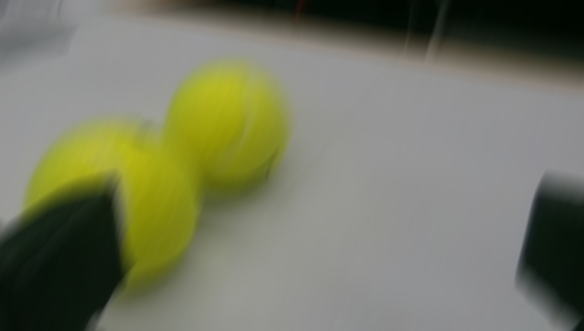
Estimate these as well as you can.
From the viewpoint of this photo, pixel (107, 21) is 49.1 cm away.
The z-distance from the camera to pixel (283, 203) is 22.4 cm.
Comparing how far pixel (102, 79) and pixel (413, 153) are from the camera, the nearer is pixel (413, 153).
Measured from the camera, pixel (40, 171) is 14.7 cm away.
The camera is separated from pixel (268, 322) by 16.2 cm.
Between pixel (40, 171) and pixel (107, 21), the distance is 40.6 cm.
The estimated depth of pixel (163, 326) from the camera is 15.8 cm.
